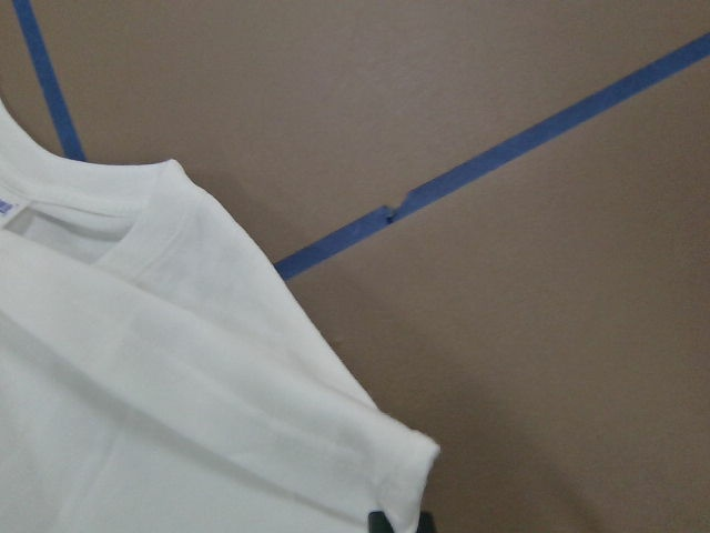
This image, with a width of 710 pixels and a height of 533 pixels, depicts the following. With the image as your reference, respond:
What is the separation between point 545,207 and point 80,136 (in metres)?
0.237

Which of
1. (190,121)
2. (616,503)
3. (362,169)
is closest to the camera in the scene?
(616,503)

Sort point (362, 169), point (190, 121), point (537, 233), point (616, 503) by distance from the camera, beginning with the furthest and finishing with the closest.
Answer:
1. point (190, 121)
2. point (362, 169)
3. point (537, 233)
4. point (616, 503)

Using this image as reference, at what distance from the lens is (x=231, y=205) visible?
24.5cm

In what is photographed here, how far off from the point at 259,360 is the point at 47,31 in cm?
24.0

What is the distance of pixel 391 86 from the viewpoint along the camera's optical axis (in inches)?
9.91

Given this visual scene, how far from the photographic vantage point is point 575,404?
0.200m

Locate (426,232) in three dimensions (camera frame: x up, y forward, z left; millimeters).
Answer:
(14, 228, -31)

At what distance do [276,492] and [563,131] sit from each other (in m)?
0.199

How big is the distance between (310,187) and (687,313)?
0.168 meters

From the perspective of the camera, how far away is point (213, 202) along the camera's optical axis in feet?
0.801

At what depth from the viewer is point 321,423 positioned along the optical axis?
196 millimetres

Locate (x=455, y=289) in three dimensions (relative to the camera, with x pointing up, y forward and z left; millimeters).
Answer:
(-10, 219, -42)

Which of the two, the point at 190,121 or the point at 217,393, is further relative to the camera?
the point at 190,121

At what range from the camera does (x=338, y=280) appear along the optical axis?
228 millimetres

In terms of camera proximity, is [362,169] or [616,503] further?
[362,169]

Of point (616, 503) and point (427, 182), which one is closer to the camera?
point (616, 503)

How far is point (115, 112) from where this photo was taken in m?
0.272

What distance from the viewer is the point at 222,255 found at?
237mm

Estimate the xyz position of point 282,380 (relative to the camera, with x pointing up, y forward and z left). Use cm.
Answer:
(-4.6, 20.6, 3.0)

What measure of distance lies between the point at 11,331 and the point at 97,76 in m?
0.142

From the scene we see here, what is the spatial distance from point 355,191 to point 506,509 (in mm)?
146

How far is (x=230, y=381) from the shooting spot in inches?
8.28
